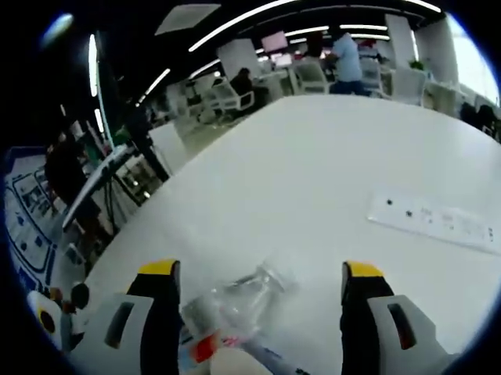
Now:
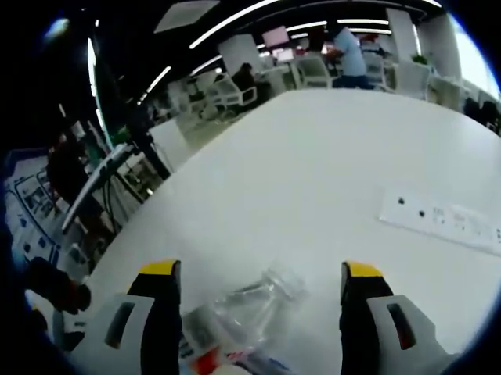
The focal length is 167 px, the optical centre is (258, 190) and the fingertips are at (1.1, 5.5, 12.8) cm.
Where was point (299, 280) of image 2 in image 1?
[292, 272]
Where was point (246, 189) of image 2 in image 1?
[242, 191]
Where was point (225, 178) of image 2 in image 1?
[223, 181]
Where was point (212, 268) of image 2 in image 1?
[211, 269]
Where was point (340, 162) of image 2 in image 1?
[333, 166]
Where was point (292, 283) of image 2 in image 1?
[286, 275]
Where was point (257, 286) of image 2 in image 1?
[252, 277]
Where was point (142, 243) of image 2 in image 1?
[141, 243]
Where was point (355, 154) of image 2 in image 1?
[348, 158]
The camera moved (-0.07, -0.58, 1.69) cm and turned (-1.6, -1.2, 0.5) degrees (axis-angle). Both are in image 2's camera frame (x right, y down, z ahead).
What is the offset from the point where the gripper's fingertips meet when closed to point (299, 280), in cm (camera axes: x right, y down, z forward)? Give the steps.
Match in image 1: (292, 272)
Lens distortion: too large to triangulate
Depth ≈ 14.1 cm
Right of the camera ≈ 3.9 cm
Down from the camera ≈ 8.7 cm
Offset = (right, down, depth) − fingertips = (3.9, 8.7, 14.1) − (1.1, 5.5, 12.8) = (2.8, 3.2, 1.3) cm
Between the fingers? no
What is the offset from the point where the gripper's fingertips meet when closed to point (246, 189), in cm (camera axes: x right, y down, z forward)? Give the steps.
Match in image 1: (242, 191)
Lens distortion: small
Corrected for the turn = (242, 191) rotated by (1.6, 1.2, -0.5) degrees = (246, 186)
Shift in y = 186 − 189 = -3 px, too small to triangulate
Depth ≈ 26.4 cm
Right of the camera = (x − centre x) × depth ÷ focal length = (246 − 258) × 26.4 ÷ 167 = -1.9 cm
Down from the camera = (y − centre y) × depth ÷ focal length = (189 − 190) × 26.4 ÷ 167 = -0.2 cm
Offset = (right, down, depth) − fingertips = (-1.9, -0.2, 26.4) − (1.1, 5.5, 12.8) = (-3.0, -5.7, 13.6) cm
Between the fingers? no
